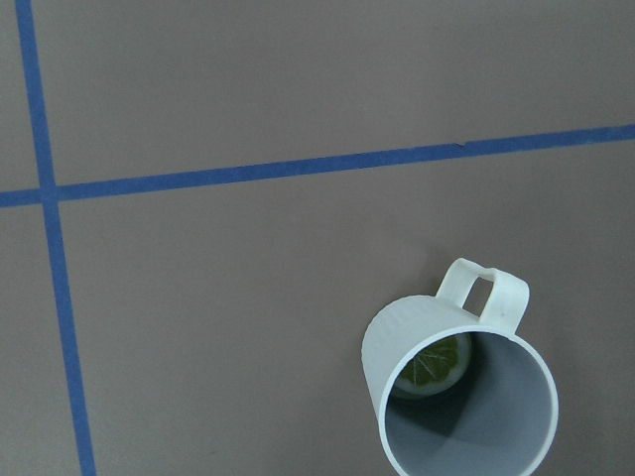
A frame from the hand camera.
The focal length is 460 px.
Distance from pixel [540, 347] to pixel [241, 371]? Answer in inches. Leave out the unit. 7.9
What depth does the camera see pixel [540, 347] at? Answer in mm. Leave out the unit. 310
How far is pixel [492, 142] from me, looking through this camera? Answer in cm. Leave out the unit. 30.1
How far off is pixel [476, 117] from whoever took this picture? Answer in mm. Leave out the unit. 300
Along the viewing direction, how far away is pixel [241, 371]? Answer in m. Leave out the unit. 0.307
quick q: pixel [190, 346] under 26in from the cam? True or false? true
